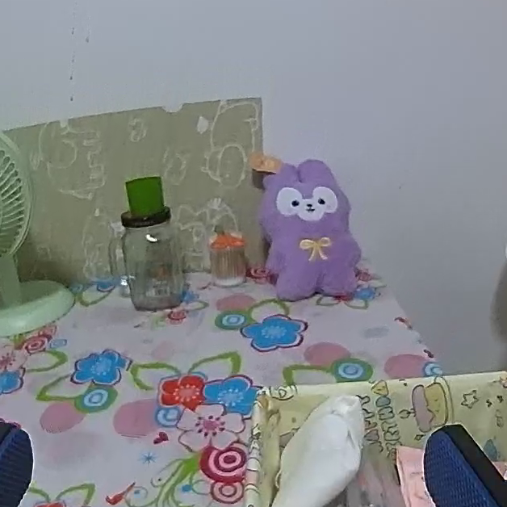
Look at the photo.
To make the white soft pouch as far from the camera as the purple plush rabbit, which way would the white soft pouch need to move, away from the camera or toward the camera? Away from the camera.
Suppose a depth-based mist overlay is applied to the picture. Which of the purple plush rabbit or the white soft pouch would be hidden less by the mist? The white soft pouch.
